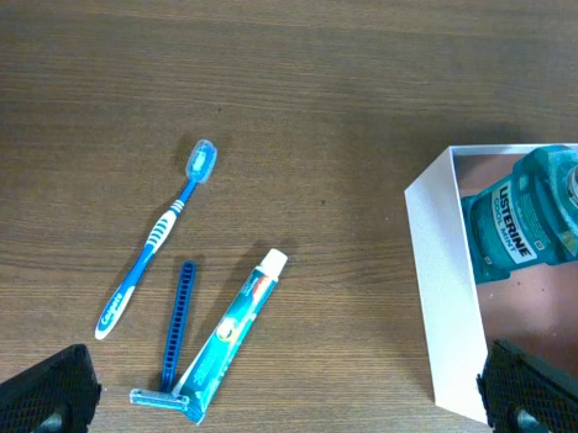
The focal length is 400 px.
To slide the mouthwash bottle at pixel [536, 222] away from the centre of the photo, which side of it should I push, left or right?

Left.

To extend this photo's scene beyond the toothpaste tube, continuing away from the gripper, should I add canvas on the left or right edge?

Left.

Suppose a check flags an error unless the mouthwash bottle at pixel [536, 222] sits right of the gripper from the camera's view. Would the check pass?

Yes.

